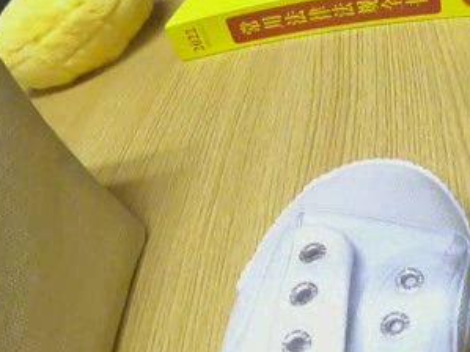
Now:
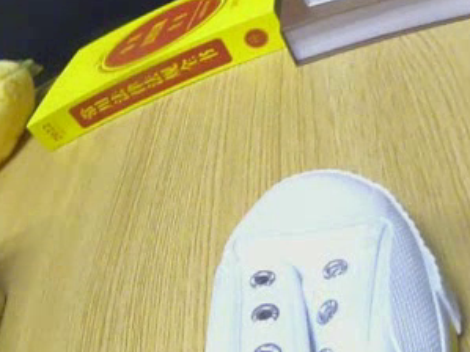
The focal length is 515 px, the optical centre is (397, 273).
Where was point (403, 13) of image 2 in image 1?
out of view
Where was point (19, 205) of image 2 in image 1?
[141, 116]
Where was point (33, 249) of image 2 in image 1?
[178, 172]
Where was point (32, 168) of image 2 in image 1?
[156, 77]
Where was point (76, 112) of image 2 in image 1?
[234, 23]
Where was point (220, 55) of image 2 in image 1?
[429, 3]
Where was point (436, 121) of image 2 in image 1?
out of view
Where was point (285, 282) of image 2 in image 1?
out of view
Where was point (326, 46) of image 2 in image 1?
out of view
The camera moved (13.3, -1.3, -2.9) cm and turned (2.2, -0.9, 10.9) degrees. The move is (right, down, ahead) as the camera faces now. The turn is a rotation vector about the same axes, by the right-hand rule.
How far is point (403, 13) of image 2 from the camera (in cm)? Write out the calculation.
Same point in image 1: out of view, so can't triangulate
Estimated depth ≈ 32.4 cm
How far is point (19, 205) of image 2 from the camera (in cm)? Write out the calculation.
Same point in image 1: (141, 116)
Lens distortion: too large to triangulate
Estimated depth ≈ 36.4 cm
